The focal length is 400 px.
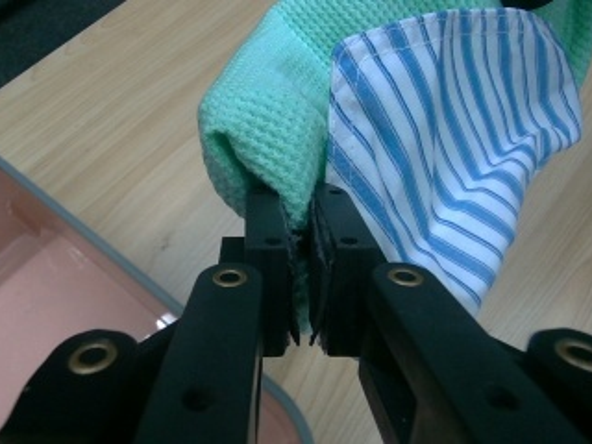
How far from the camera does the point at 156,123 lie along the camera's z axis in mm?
340

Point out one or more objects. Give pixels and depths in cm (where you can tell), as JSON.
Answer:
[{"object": "blue-striped cloth", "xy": [465, 139]}, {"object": "green cloth", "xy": [271, 119], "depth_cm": 10.0}]

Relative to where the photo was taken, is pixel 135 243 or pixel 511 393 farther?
pixel 135 243

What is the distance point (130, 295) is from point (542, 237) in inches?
11.27

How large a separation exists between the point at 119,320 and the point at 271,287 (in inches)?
8.39

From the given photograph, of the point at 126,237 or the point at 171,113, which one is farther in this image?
the point at 171,113

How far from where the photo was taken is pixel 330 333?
8.1 centimetres

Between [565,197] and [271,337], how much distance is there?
0.302 m

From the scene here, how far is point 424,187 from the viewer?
0.122 metres

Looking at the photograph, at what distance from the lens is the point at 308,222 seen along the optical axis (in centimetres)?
10.0

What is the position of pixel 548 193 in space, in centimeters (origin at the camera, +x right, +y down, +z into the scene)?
(18.4, -2.1, 30.7)

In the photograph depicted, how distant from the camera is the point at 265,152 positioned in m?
0.098

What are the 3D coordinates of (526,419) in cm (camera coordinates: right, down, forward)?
(2.6, 2.2, 4.7)

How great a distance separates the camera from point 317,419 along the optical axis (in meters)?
0.237

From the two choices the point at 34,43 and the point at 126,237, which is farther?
the point at 34,43

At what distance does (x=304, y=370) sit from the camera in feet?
0.817

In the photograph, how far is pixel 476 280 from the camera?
0.364 feet

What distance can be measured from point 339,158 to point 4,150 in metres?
0.346
